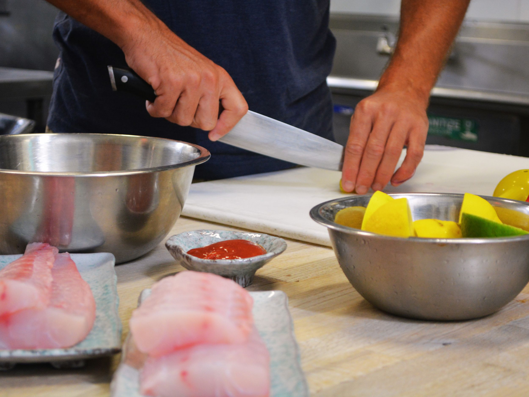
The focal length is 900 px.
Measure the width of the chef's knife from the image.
51 mm

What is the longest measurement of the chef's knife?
347 mm

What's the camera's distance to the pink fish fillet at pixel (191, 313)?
661 mm

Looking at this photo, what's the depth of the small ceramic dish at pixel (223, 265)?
842 mm

